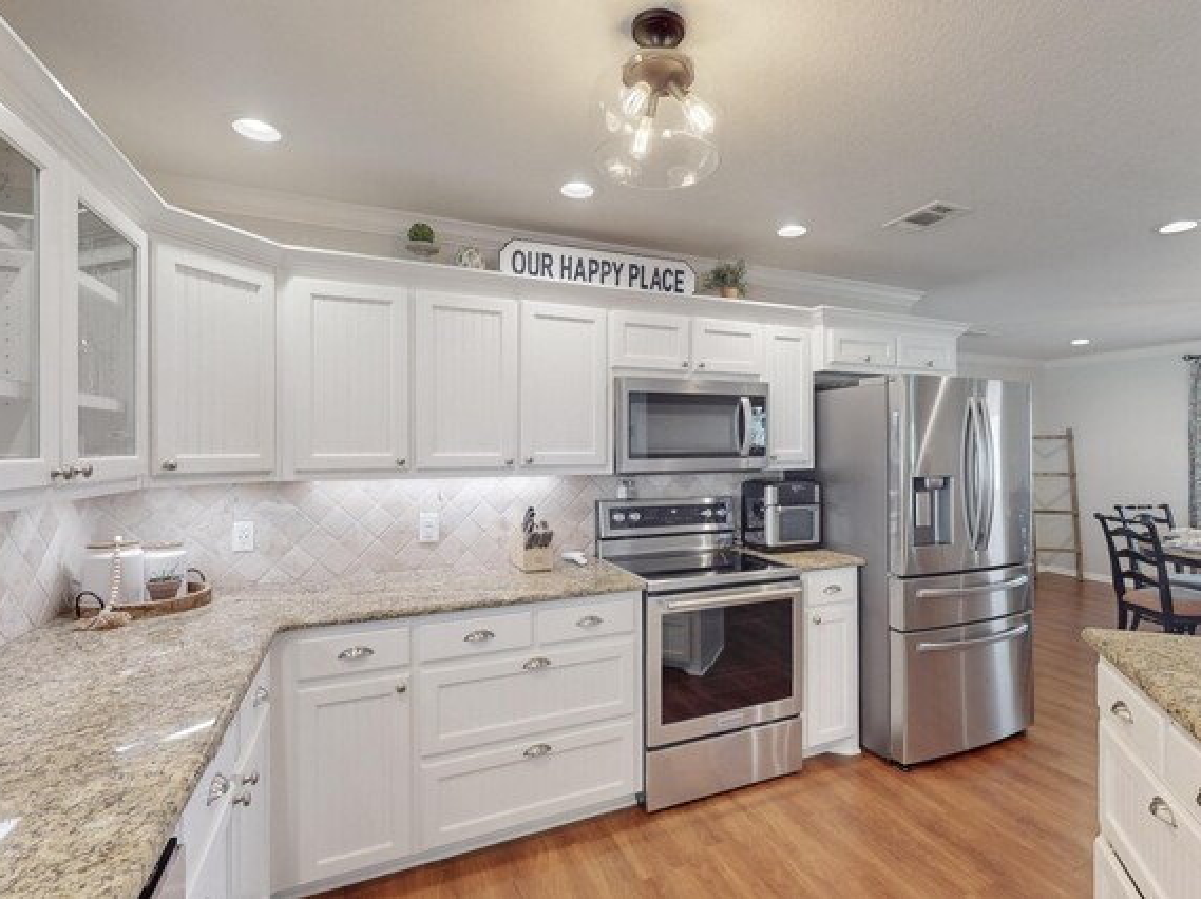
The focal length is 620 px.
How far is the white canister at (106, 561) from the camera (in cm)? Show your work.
Endpoints: (118, 536), (118, 604)
Physical span ≈ 21.3 cm
Span in pixels = 604 − 536 = 68 px
Depth = focal length × physical span ÷ span in pixels = 620 × 21.3 ÷ 68 = 194.2 cm
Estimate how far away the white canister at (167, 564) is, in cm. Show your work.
Endpoints: (143, 562), (187, 562)
Physical span ≈ 14.5 cm
Span in pixels = 187 − 143 = 44 px
Depth = focal length × physical span ÷ span in pixels = 620 × 14.5 ÷ 44 = 204.3 cm
